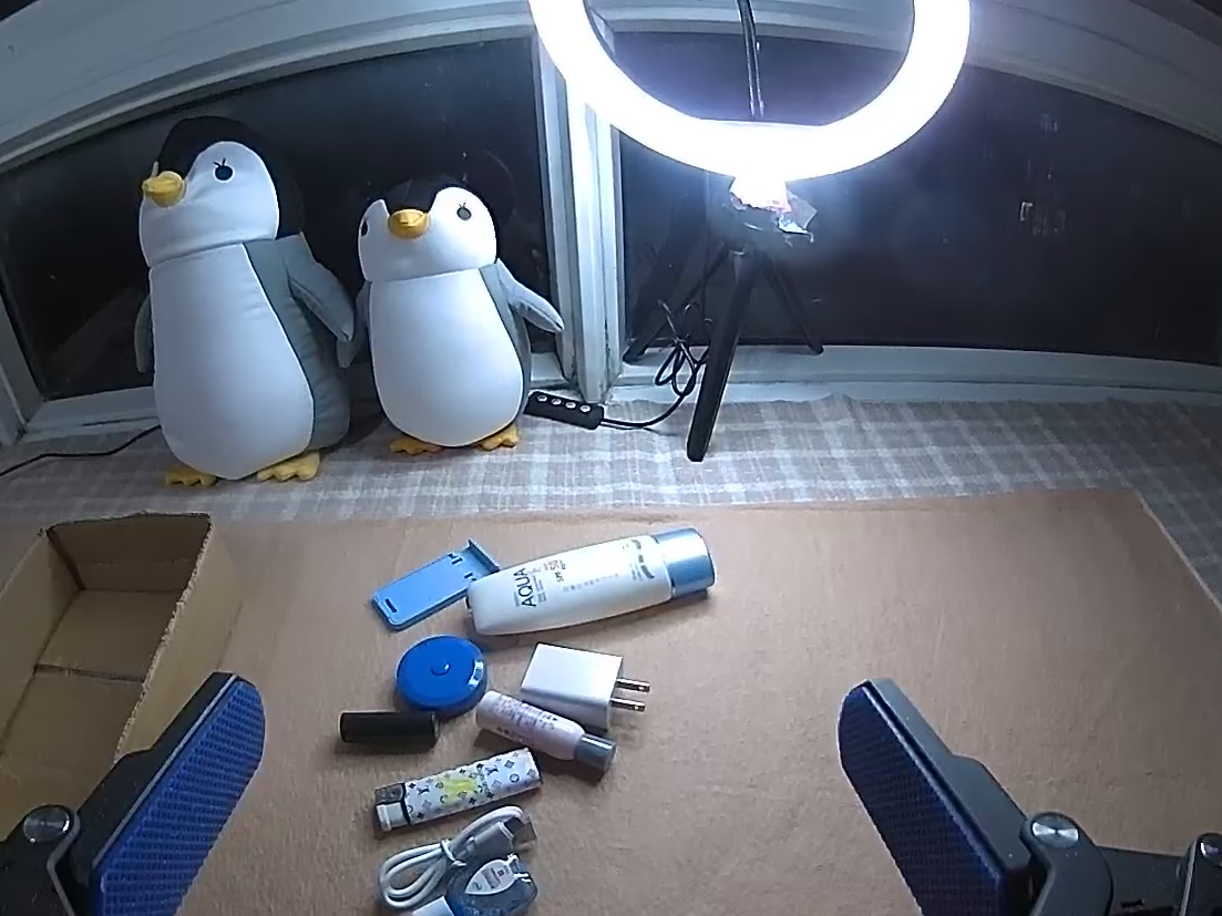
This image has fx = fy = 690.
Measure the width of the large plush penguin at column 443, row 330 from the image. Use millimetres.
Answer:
143 mm
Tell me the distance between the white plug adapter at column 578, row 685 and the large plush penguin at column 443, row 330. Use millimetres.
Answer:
275 mm
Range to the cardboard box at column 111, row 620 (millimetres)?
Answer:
404 mm
